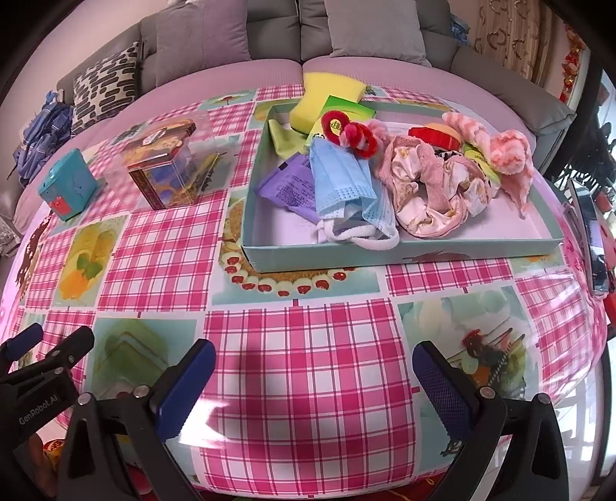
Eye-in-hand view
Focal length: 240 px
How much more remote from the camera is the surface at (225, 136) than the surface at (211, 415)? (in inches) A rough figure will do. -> 6
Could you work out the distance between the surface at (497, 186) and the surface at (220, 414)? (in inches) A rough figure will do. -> 12
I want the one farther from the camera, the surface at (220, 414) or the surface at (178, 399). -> surface at (220, 414)
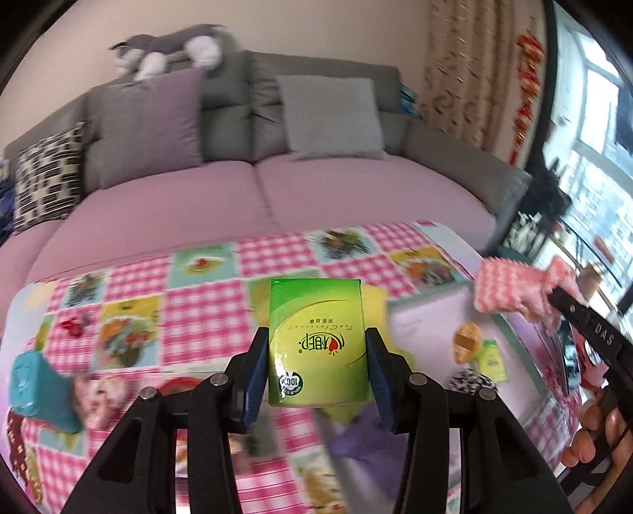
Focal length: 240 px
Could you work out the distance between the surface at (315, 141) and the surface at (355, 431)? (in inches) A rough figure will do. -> 34
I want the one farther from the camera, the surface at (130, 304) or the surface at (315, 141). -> surface at (315, 141)
